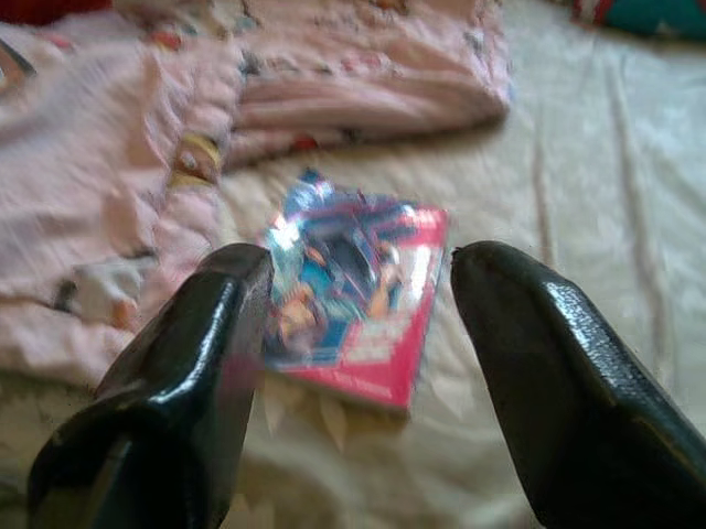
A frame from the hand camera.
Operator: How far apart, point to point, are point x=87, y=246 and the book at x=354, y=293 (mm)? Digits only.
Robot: 196
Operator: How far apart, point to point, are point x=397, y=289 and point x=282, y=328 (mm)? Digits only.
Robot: 93
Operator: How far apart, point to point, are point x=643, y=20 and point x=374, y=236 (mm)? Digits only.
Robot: 880
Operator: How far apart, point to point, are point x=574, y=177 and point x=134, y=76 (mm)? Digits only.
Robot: 475
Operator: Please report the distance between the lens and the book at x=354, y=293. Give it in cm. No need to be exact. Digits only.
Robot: 33
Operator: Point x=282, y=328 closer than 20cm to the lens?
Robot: No.
